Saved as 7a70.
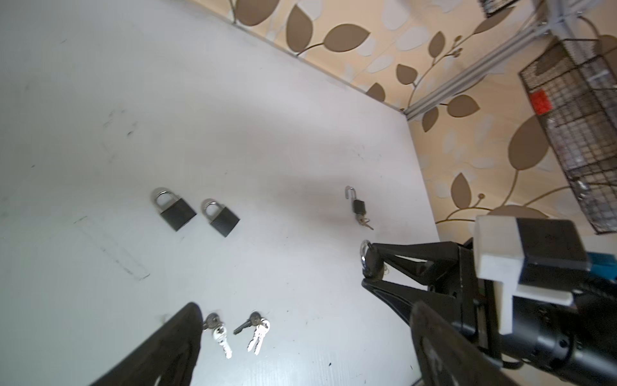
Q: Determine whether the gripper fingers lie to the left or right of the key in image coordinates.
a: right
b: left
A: a
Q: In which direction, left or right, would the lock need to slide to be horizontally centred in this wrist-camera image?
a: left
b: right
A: b
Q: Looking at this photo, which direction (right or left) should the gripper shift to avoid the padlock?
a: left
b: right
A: b
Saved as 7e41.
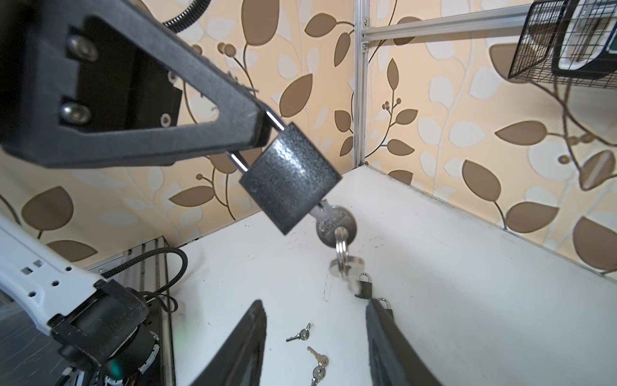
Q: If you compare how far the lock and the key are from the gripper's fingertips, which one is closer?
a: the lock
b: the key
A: a
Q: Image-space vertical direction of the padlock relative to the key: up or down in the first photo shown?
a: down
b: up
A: b
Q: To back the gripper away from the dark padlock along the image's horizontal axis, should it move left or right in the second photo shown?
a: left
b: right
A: a
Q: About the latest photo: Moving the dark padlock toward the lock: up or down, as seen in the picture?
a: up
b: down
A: a
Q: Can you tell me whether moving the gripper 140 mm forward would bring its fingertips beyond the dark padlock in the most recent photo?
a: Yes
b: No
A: b
